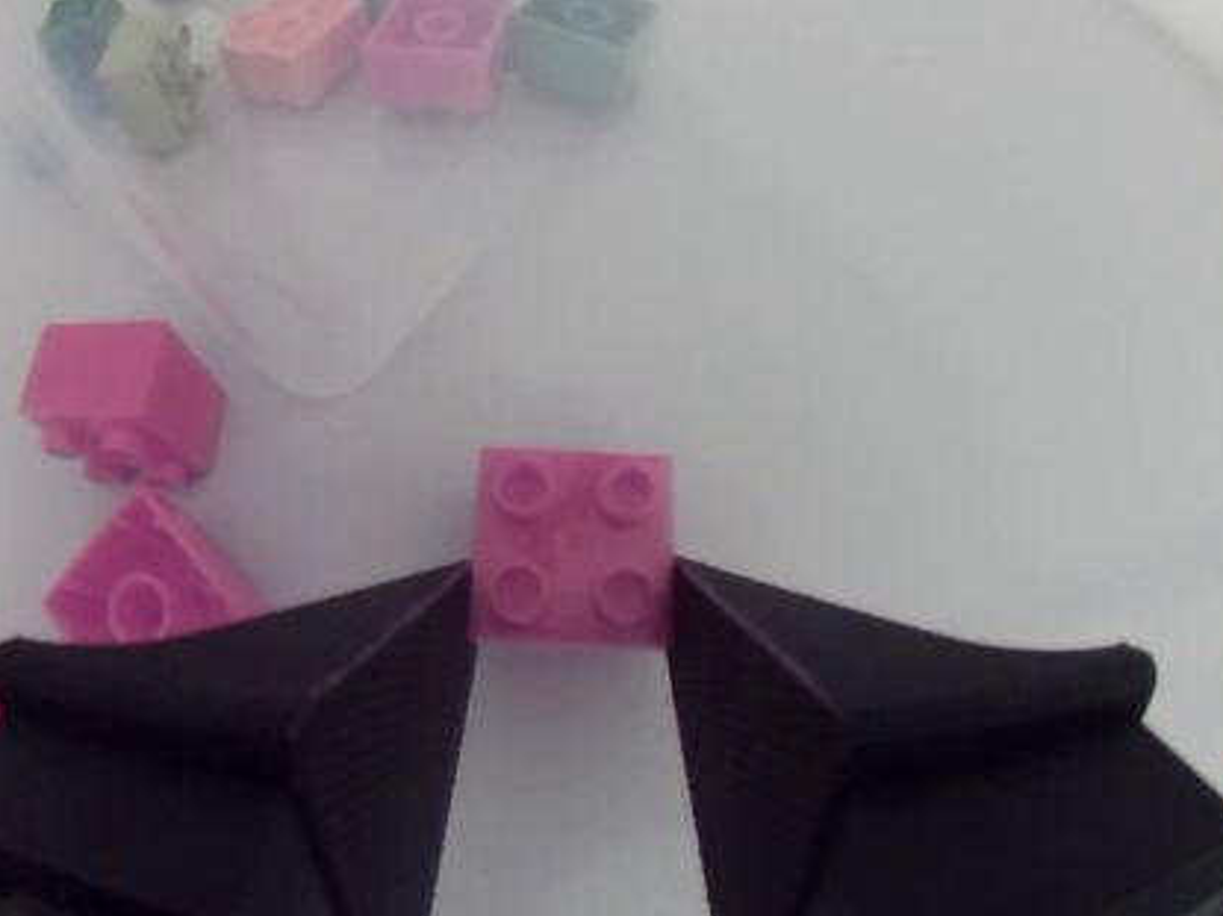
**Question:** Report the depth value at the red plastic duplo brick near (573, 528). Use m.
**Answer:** Approx. 0.101 m.

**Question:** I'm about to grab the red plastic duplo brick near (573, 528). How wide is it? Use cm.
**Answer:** Approx. 3.0 cm.

